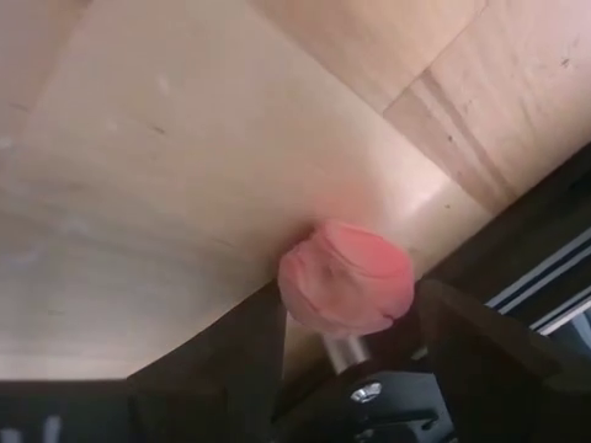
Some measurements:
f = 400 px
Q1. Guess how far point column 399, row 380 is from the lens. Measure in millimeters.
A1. 129

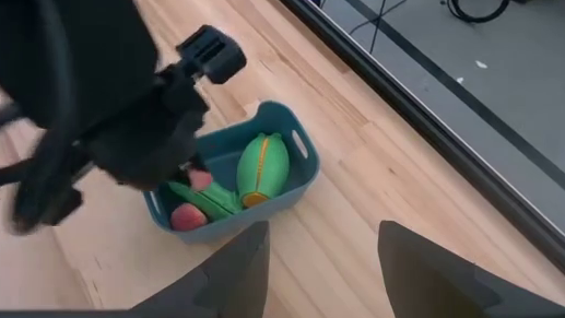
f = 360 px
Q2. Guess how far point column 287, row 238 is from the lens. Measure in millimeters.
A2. 354

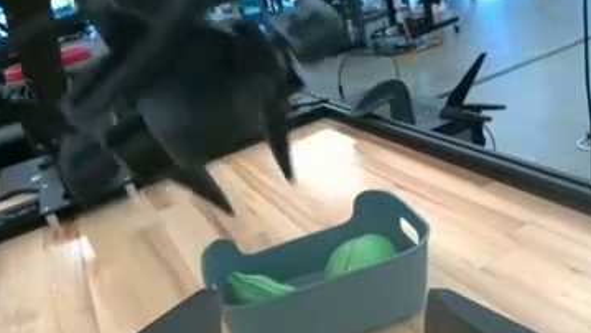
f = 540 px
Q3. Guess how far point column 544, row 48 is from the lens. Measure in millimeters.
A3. 3633

